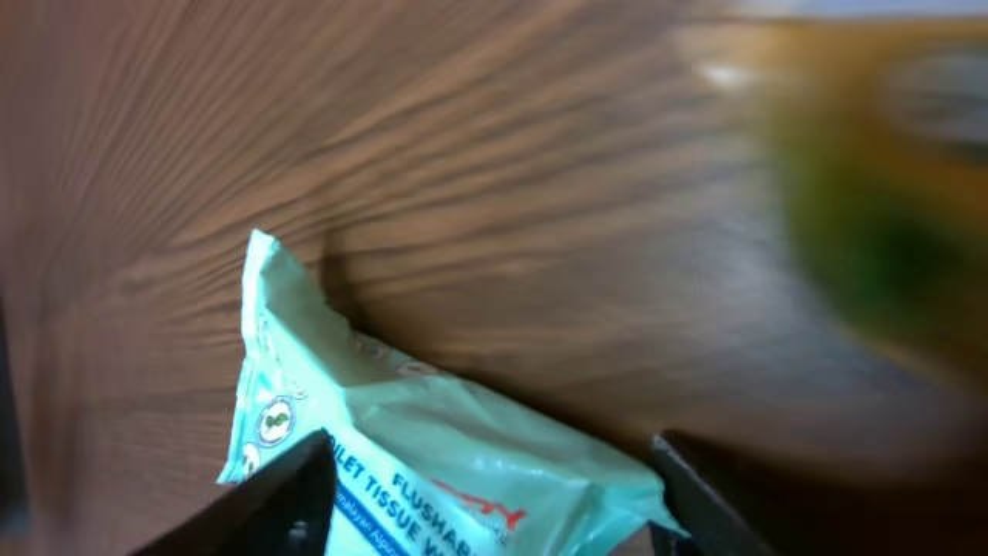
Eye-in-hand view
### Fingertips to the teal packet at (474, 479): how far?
10 millimetres.

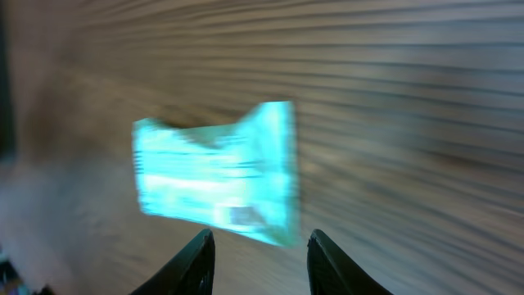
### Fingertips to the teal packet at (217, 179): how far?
91 millimetres.

